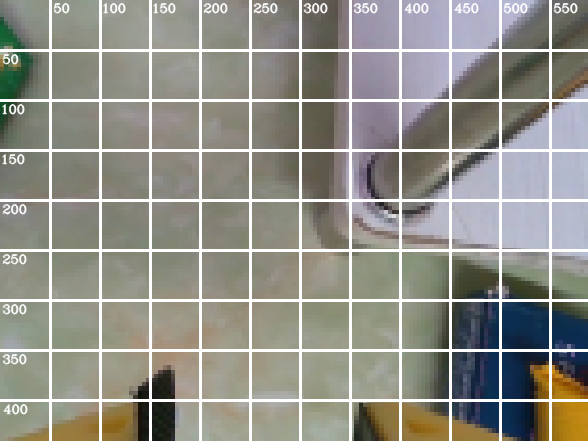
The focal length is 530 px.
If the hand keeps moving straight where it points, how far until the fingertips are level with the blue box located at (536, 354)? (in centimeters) 10.2 centimeters.
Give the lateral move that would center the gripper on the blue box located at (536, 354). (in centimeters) Right: 11.4 centimeters.
